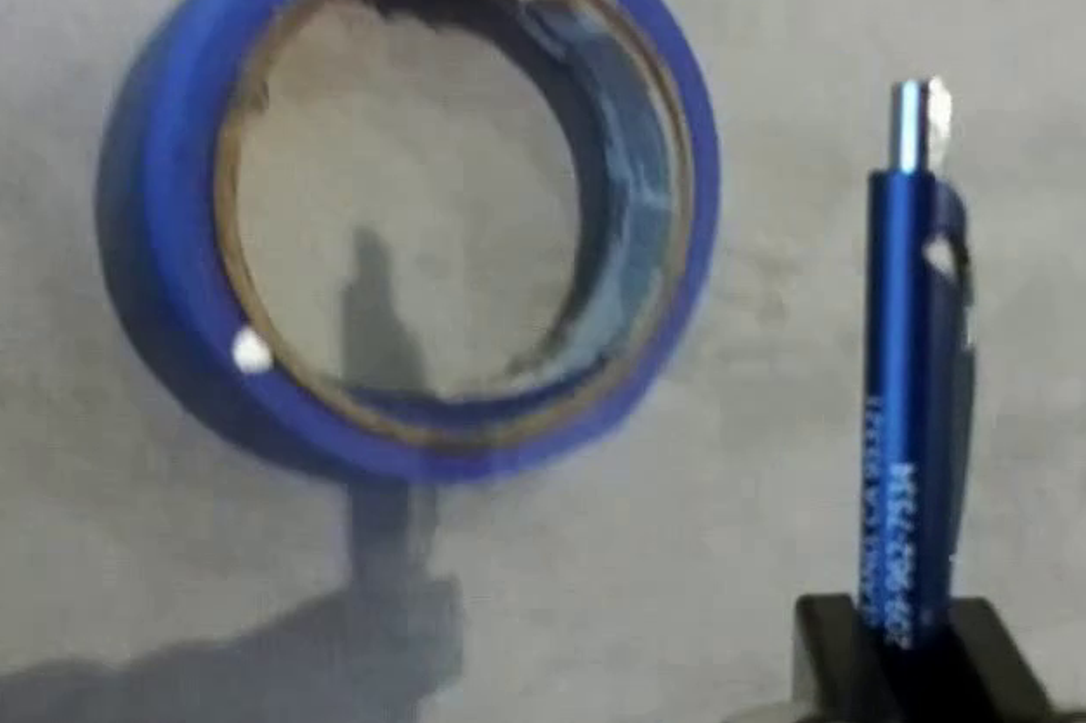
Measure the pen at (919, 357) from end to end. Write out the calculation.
Actual size: about 6.6 cm
Endpoints: (911, 649), (928, 81)
Size in pixels = sqrt((928 - 911)^2 + (649 - 81)^2) = 568 px
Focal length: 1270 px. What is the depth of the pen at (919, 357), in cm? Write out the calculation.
Depth = focal length * actual size / size in pixels = 1270 * 6.6 / 568 = 14.8 cm
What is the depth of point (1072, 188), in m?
0.305
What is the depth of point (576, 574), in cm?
26.9
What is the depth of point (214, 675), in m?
0.235
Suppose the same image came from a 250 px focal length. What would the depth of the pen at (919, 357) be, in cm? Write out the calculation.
Depth = focal length * actual size / size in pixels = 250 * 6.6 / 568 = 2.9 cm
